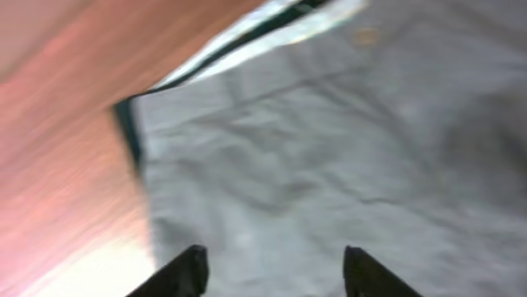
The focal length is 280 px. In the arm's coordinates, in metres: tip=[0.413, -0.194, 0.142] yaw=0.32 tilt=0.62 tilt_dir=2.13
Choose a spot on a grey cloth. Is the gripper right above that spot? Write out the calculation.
Grey cloth: pixel (358, 142)
Where the gripper would land: (303, 228)
Error right in the picture ~ 0.044 m
Error up in the picture ~ 0.067 m
Picture right, in the arm's axes = (cos(yaw), sin(yaw)) = (cos(0.32), sin(0.32)) = (0.949, 0.315)
Picture up, in the arm's axes = (-sin(yaw), cos(yaw)) = (-0.315, 0.949)
Move = error right * picture right + error up * picture up = 0.044 * (0.949, 0.315) + 0.067 * (-0.315, 0.949) = (0.021, 0.077) m
New position = tip + move = (0.413, -0.194) + (0.021, 0.077) = (0.434, -0.117) m
Distance to move = sqrt(0.021**2 + 0.077**2) = 0.080 m
Lined up (within 0.02 m)? 0.080 >= 0.02, so no
